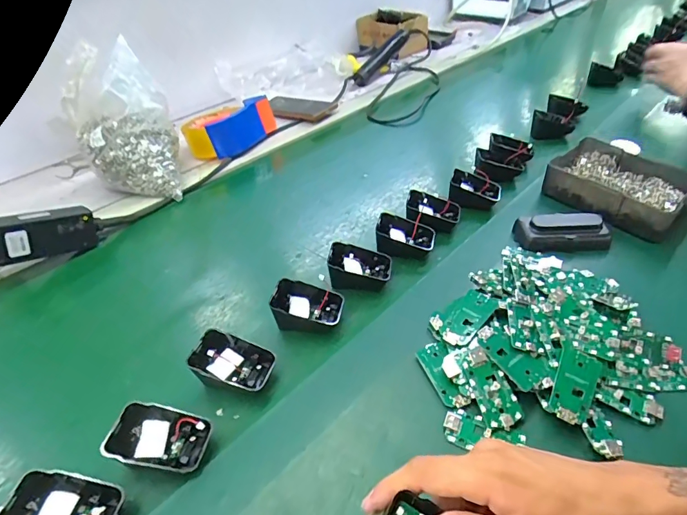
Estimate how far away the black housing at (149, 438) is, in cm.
33.6
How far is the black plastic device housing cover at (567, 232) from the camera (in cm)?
50.4
